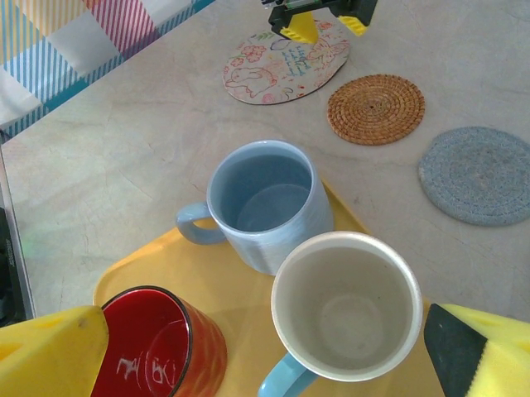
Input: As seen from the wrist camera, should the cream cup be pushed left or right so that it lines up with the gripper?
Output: Left
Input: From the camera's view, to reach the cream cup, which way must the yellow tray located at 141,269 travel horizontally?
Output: Right
